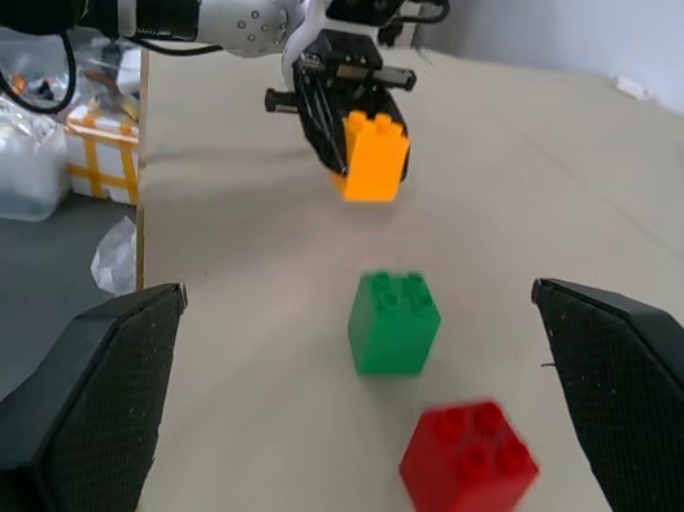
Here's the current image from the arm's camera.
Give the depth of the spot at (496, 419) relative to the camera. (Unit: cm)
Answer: 17.8 cm
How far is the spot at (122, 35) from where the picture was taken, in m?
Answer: 0.334 m
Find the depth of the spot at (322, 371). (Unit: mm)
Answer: 237 mm
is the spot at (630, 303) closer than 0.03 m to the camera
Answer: no
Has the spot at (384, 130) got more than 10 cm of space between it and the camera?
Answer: yes
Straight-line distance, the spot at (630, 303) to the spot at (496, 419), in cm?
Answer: 11.0 cm
